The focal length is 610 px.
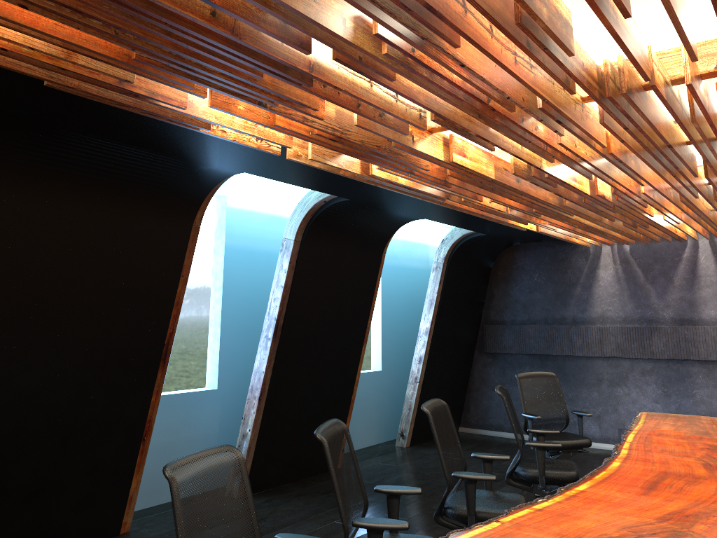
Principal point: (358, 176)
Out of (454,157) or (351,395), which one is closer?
(454,157)

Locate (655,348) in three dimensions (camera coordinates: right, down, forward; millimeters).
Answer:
(4224, 2444, 8747)

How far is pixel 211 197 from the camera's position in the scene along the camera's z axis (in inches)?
219

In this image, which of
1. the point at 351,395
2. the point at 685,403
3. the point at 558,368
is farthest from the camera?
the point at 558,368

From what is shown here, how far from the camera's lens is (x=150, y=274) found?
5213 millimetres

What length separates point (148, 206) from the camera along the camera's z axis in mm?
5093

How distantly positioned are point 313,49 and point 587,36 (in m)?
1.97

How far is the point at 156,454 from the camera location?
6237mm

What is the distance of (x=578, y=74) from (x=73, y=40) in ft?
7.26

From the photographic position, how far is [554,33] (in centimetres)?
240

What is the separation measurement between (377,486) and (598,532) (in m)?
1.36

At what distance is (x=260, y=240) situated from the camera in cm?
783

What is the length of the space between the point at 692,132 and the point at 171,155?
361 centimetres

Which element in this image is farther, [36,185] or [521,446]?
[521,446]

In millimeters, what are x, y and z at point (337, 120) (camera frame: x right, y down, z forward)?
(-126, -342, 3746)

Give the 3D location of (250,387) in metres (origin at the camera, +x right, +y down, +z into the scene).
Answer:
(-1.16, 2.25, 6.57)

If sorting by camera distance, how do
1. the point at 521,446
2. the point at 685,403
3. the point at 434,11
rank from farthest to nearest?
the point at 685,403, the point at 521,446, the point at 434,11

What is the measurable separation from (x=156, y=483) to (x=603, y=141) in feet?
17.7

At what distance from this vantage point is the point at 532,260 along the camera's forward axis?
10.1 m

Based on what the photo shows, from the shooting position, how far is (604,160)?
4.72 metres

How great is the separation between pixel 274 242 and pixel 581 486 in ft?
16.4

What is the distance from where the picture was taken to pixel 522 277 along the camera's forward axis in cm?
1011

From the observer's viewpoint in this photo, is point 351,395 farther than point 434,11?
Yes
